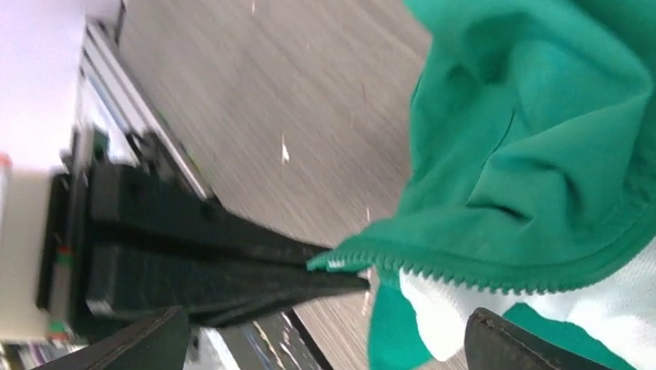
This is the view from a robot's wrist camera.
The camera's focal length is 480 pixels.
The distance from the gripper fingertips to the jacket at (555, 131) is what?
9.8cm

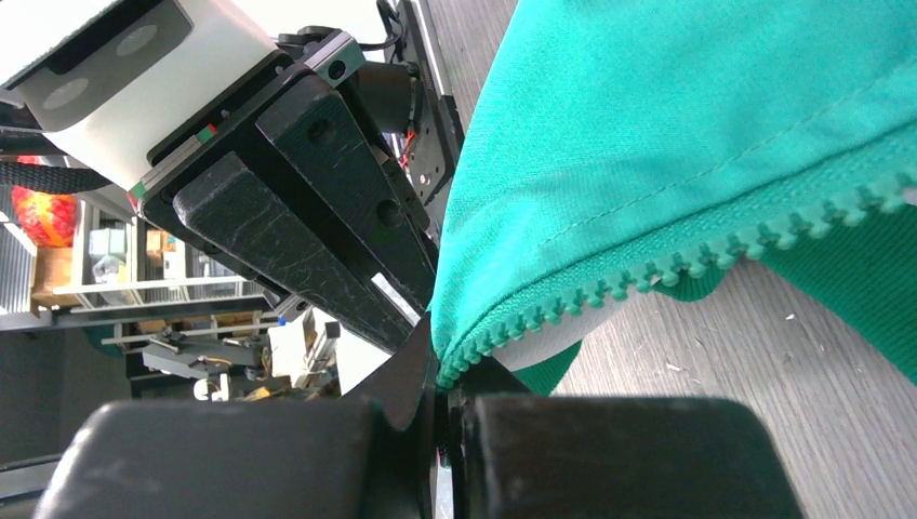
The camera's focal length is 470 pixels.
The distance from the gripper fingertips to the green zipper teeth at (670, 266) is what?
7.9cm

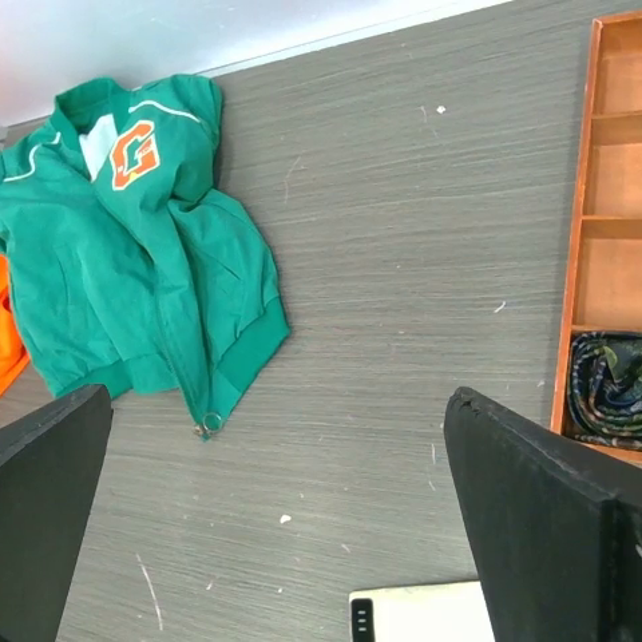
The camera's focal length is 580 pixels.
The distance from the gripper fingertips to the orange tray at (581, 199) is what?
38.5cm

